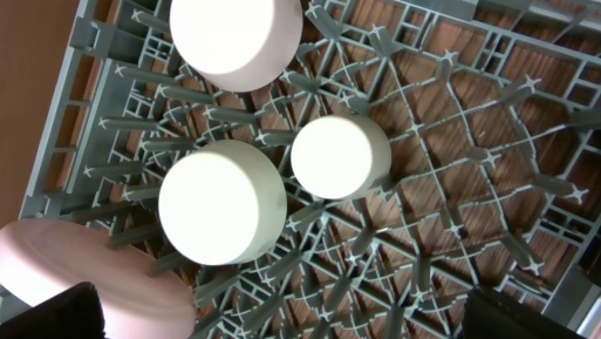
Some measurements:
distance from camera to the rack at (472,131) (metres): 0.336
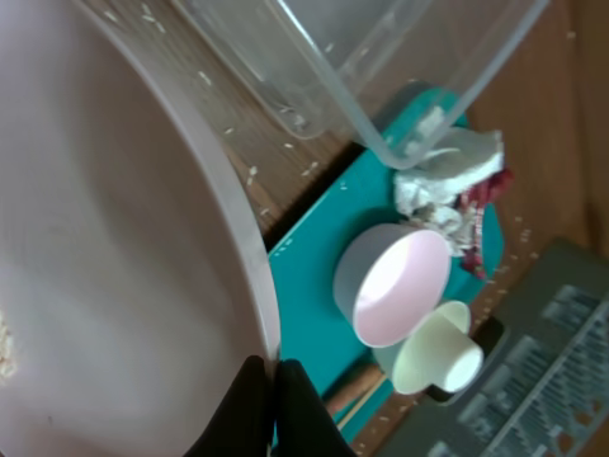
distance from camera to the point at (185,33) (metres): 0.236
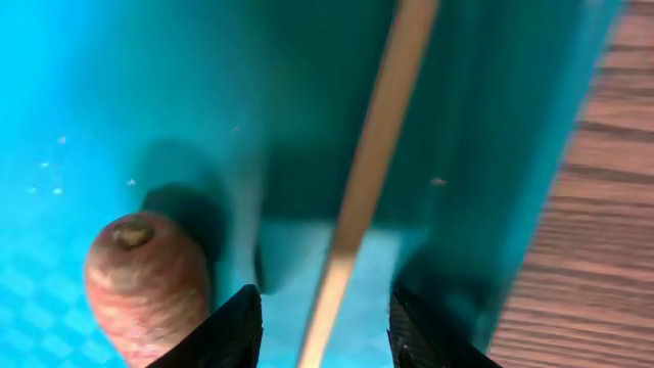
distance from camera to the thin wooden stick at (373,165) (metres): 0.075
